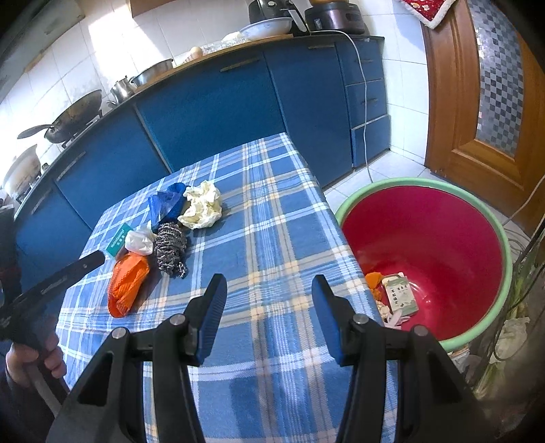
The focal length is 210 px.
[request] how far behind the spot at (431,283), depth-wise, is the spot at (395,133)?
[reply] Roughly 76.1 centimeters farther from the camera.
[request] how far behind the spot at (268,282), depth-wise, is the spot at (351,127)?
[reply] Roughly 75.7 centimeters farther from the camera.
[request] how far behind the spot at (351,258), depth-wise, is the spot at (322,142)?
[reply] Roughly 73.1 centimeters farther from the camera.
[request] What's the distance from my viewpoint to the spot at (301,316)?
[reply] 15.7 centimeters from the camera.
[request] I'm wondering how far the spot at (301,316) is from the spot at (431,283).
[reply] 35.6 centimeters or so.
